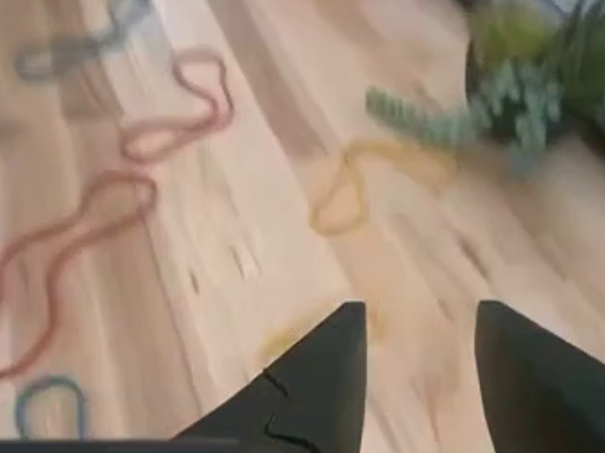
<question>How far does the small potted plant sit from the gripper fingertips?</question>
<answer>303 millimetres</answer>
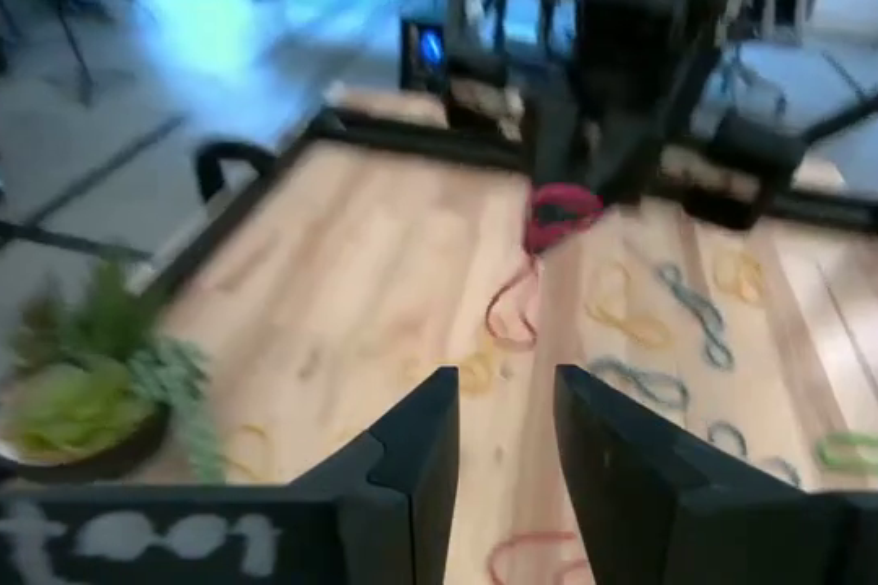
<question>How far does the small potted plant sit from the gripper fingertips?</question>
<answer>298 millimetres</answer>
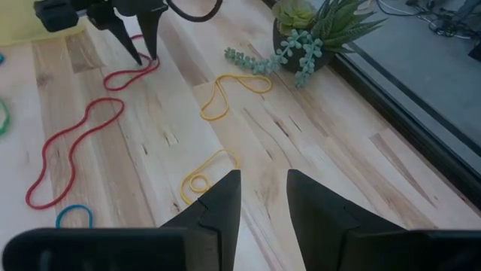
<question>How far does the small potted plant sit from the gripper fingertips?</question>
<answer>264 millimetres</answer>
